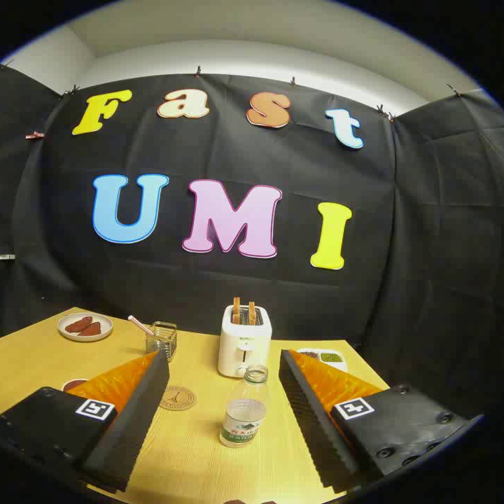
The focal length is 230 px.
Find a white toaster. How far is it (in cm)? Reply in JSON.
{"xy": [244, 345], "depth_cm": 48.9}
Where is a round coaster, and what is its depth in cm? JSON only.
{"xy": [179, 397], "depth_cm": 39.8}
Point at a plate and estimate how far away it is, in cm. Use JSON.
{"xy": [73, 317], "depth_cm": 68.3}
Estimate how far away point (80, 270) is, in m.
0.834
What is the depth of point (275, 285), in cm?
84.2
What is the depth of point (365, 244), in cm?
85.6
